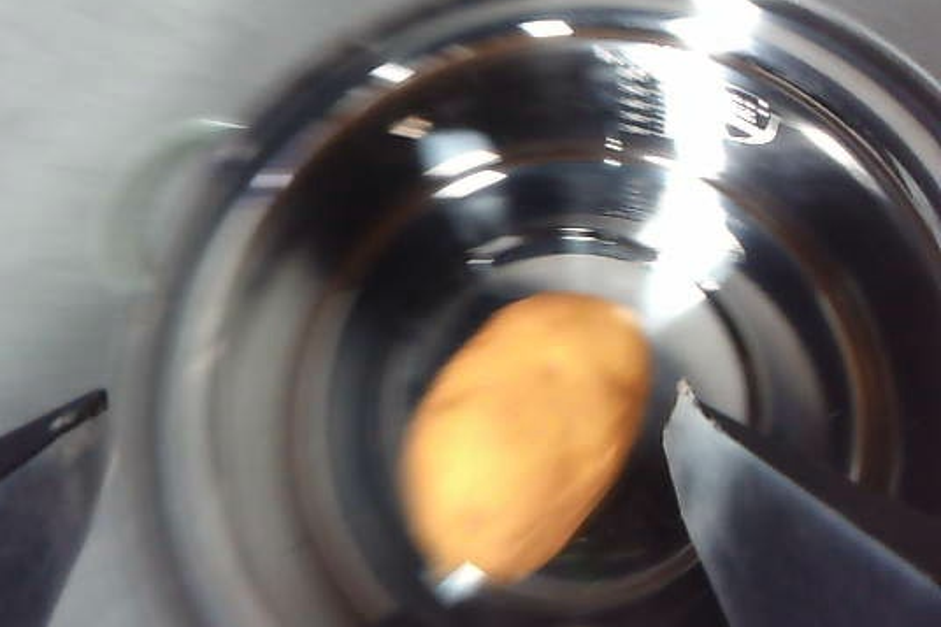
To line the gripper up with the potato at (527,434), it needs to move 4 centimeters right.
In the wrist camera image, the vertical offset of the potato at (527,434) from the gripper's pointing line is 5 centimeters down.
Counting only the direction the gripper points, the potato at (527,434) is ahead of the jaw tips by 7 centimeters.
